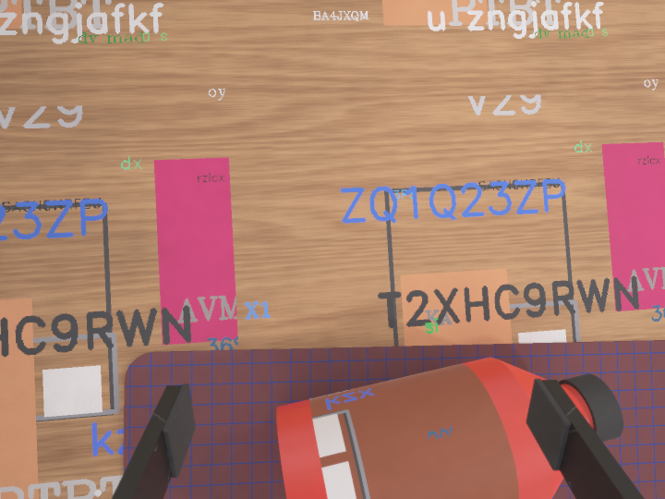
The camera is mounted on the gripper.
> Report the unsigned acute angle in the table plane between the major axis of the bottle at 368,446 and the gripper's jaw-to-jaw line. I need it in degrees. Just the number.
11
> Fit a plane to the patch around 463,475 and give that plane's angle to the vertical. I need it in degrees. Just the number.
86
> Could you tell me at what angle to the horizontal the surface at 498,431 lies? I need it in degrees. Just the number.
24
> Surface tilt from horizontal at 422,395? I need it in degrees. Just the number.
63
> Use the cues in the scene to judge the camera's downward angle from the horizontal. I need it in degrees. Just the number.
84
